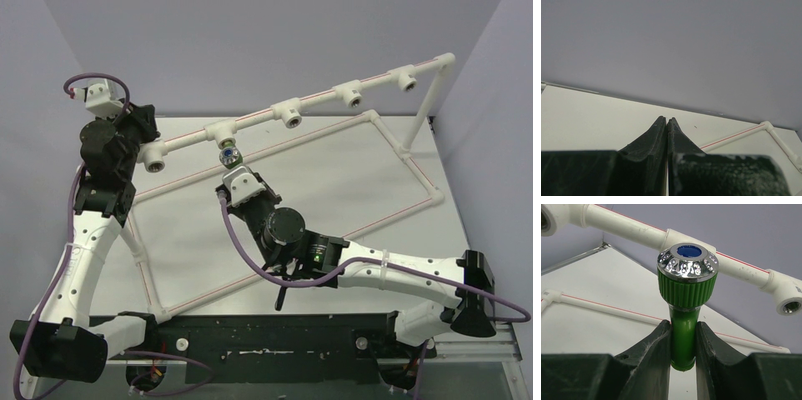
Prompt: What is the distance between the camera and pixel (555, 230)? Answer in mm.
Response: Approx. 177 millimetres.

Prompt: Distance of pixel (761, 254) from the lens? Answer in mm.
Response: Approx. 563 millimetres.

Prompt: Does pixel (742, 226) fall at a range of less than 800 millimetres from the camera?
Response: Yes.

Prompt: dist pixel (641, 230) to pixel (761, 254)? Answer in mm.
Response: Approx. 501 millimetres.

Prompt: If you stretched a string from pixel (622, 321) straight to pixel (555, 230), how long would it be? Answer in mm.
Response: Approx. 416 millimetres.

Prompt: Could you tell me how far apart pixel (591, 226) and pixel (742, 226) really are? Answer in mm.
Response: Approx. 496 millimetres.

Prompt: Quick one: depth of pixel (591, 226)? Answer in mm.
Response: Approx. 201 millimetres.

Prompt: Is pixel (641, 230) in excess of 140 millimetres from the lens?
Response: Yes.

